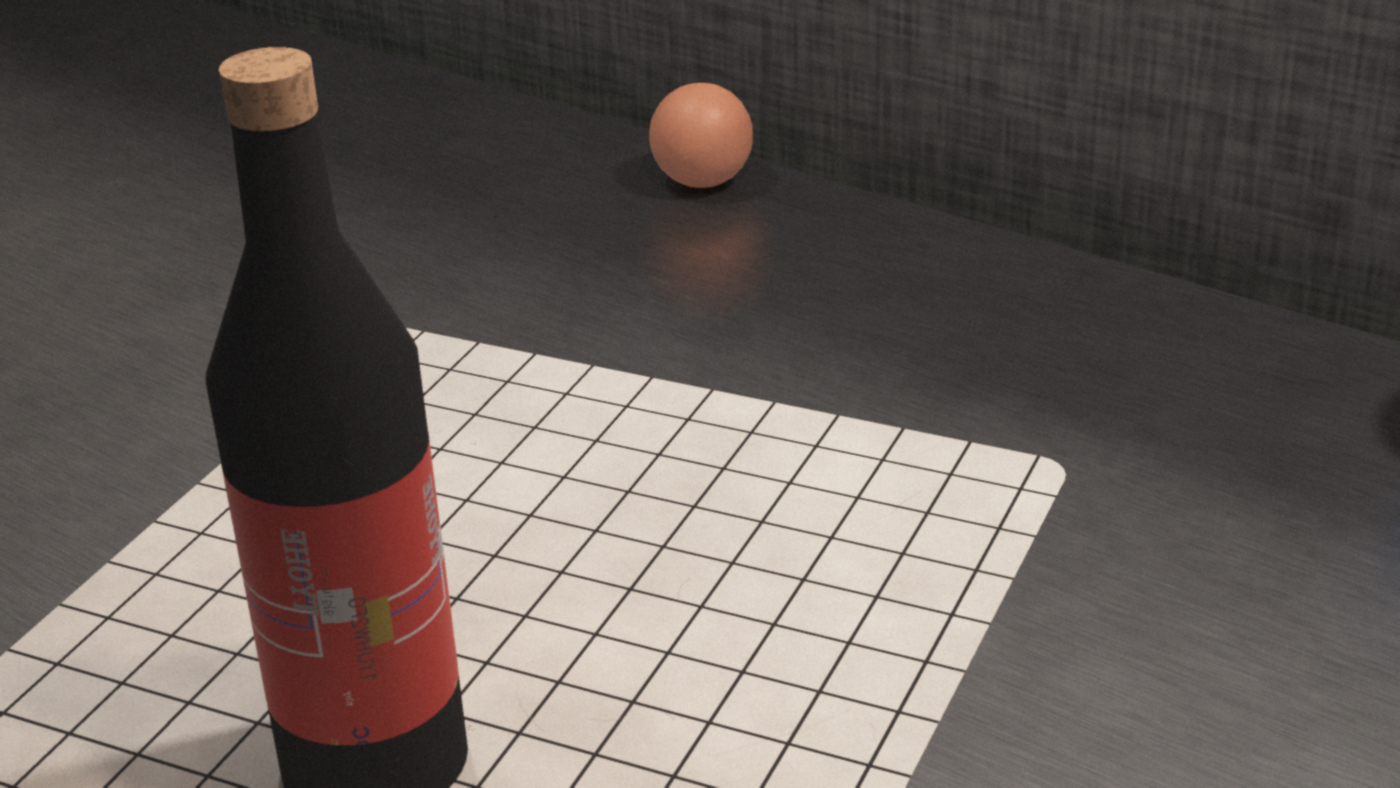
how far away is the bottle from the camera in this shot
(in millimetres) 711 millimetres
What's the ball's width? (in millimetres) 63 millimetres
